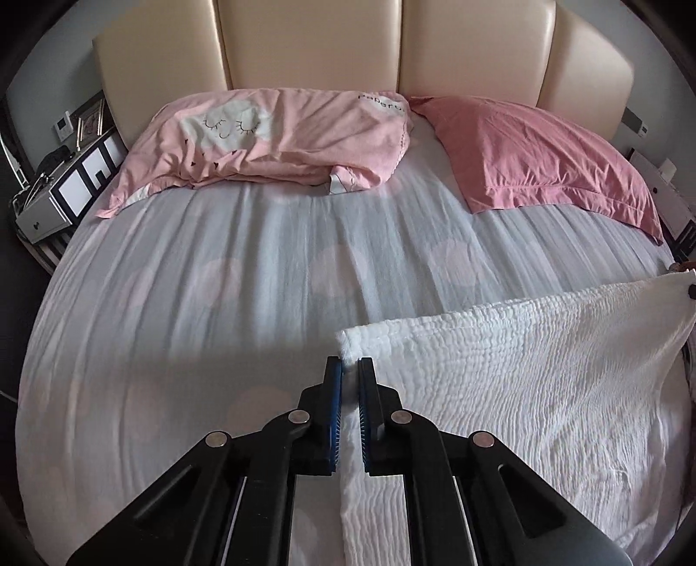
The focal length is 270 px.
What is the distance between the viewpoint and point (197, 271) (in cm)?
31.0

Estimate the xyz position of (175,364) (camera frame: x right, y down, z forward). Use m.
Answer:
(-0.189, 0.078, 0.242)

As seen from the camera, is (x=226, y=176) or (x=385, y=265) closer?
(x=385, y=265)

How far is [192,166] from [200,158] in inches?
0.91

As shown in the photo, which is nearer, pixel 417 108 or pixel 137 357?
pixel 137 357

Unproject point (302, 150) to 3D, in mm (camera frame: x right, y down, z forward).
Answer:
(-70, -224, 373)

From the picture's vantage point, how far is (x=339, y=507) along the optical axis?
17.4 centimetres

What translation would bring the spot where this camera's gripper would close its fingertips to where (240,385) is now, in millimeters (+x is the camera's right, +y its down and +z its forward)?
(-104, 54, 104)

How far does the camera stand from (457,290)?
28.9cm

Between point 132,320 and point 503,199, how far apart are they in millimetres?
588

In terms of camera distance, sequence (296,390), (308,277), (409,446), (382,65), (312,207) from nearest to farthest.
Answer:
(409,446) → (296,390) → (308,277) → (312,207) → (382,65)

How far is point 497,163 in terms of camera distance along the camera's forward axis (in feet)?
1.22

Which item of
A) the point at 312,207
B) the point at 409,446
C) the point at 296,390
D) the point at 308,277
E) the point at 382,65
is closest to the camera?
the point at 409,446

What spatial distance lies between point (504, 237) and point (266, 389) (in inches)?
14.35

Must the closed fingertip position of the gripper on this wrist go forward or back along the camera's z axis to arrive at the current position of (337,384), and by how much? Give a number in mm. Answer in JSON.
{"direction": "back", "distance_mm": 36}

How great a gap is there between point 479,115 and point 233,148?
0.49 meters

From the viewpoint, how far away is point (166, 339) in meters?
0.26

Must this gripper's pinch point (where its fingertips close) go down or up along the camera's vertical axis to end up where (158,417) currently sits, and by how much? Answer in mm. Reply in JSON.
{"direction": "down", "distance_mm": 97}

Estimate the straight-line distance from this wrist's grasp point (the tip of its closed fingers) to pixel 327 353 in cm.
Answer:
12.7

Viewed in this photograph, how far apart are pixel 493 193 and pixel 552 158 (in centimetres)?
19.9

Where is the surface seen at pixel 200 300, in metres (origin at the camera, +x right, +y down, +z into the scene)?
(-0.176, 0.008, 0.286)

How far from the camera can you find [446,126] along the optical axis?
18.28 inches

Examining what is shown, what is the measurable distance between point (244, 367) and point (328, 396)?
0.19 m

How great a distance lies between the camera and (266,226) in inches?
13.69

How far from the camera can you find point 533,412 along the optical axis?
0.493ft

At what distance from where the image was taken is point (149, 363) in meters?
0.24
